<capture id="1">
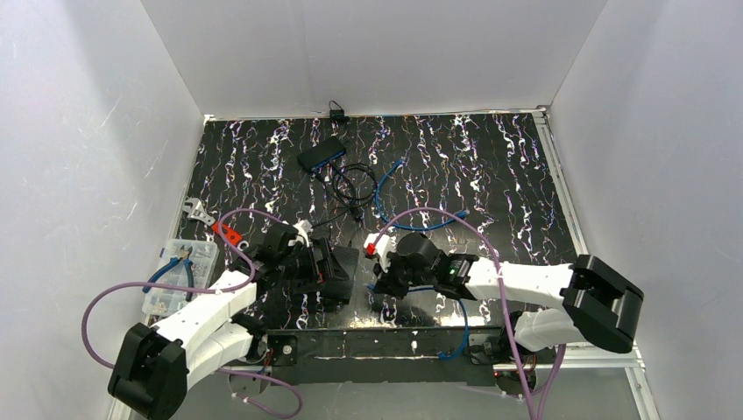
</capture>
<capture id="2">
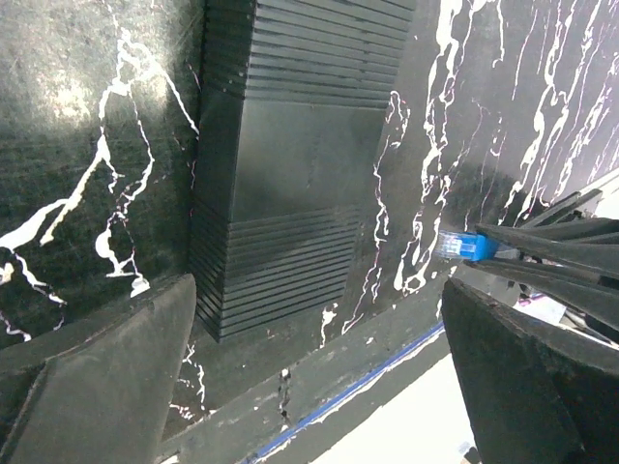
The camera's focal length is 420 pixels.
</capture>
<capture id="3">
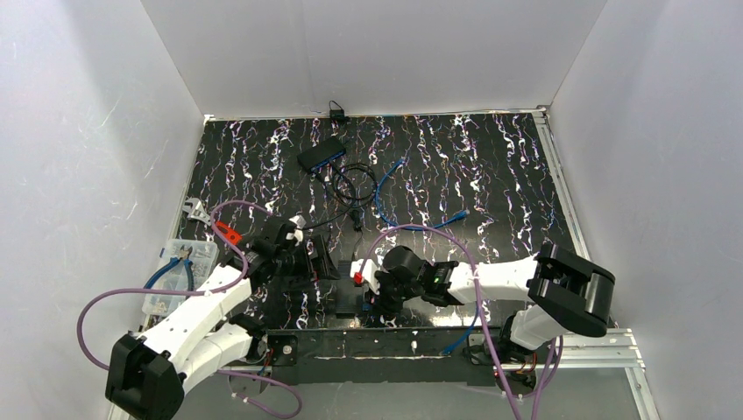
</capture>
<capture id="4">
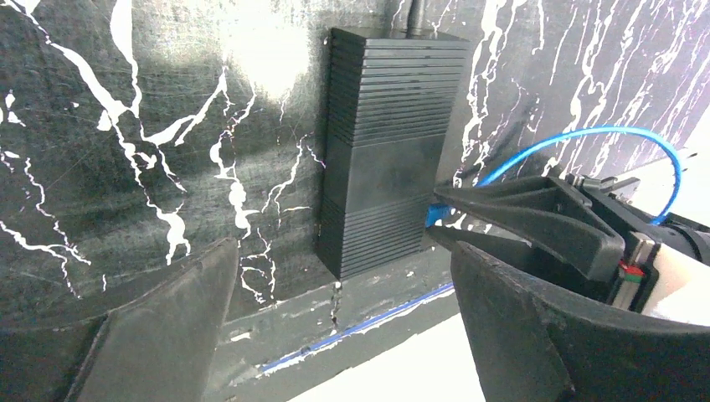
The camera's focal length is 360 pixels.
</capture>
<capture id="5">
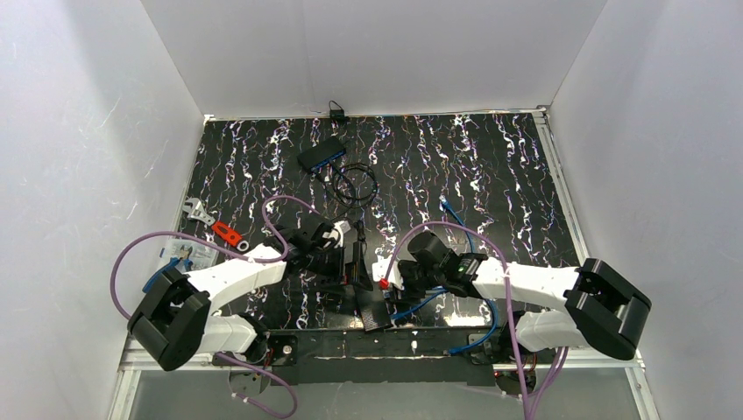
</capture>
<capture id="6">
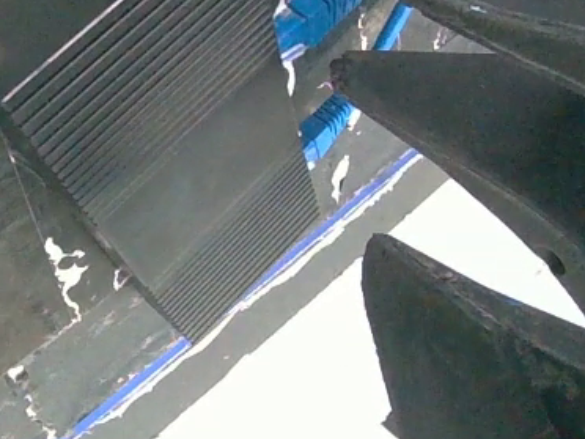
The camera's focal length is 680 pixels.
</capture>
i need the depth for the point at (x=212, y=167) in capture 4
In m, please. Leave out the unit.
0.172
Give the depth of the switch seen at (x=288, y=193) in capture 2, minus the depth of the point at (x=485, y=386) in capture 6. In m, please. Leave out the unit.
0.049
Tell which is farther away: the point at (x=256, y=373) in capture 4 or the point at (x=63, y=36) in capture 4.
point at (x=256, y=373) in capture 4
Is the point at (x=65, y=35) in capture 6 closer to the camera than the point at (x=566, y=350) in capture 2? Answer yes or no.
no
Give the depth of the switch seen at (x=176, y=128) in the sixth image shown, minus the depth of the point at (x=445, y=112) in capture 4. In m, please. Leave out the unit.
-0.040
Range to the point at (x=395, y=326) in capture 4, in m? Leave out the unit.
0.349
